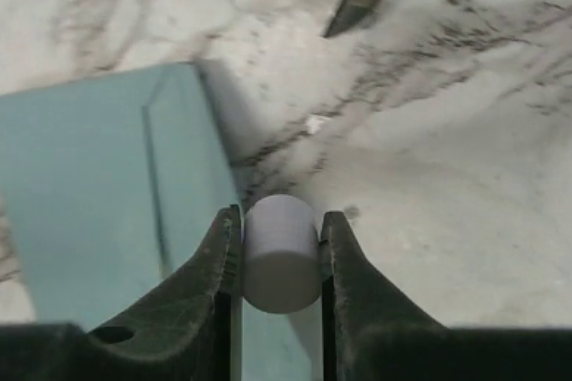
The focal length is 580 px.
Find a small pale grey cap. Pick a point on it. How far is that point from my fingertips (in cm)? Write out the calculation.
Where the fingertips would meet: at (293, 227), depth: about 14.9 cm
Small pale grey cap: at (281, 253), depth: about 12.3 cm
Forward = object depth - fingertip depth = 12.3 - 14.9 = -2.6 cm
Right of the fingertips: about -0.2 cm
Down from the fingertips: about 0.2 cm
Straight-line distance = sqrt(forward^2 + right^2 + down^2) = sqrt((-2.6)^2 + (-0.2)^2 + 0.2^2) = 2.6 cm
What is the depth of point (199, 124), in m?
0.235
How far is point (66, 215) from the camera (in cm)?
26.5
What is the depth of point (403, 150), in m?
0.212
